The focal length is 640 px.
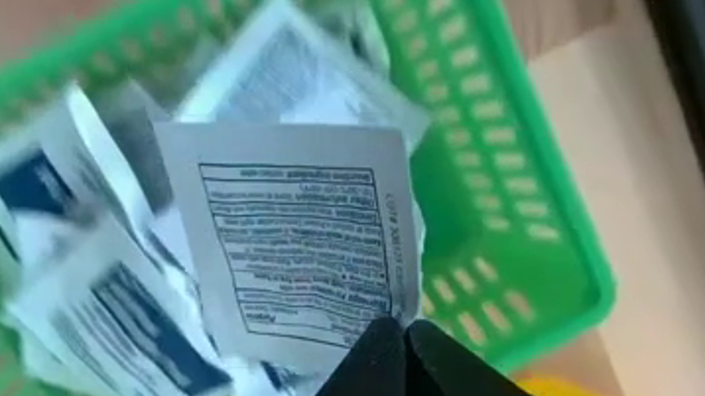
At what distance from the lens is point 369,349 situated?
90 millimetres

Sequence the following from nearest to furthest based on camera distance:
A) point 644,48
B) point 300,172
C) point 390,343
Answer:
point 390,343 < point 300,172 < point 644,48

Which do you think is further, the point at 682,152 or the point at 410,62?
the point at 682,152

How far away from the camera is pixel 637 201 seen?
8.38 inches

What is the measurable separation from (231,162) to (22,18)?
10.2cm

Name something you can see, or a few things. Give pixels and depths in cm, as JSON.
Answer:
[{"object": "square white packet", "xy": [296, 233], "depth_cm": 12.5}]

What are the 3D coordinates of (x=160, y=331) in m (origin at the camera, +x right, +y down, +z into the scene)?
(-0.043, 0.030, 0.143)

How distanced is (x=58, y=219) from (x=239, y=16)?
0.209ft

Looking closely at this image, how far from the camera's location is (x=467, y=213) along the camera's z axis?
19.2 cm

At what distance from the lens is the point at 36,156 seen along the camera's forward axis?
0.141 meters

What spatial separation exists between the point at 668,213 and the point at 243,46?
0.498ft

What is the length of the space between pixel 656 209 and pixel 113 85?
17.2 cm

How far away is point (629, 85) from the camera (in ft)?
0.680

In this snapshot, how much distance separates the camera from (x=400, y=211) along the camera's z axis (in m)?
0.114

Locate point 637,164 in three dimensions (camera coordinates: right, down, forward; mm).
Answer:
(94, -11, 211)

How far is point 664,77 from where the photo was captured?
0.208m

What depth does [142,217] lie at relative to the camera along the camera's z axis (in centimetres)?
13.9

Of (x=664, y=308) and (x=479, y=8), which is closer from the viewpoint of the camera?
(x=479, y=8)
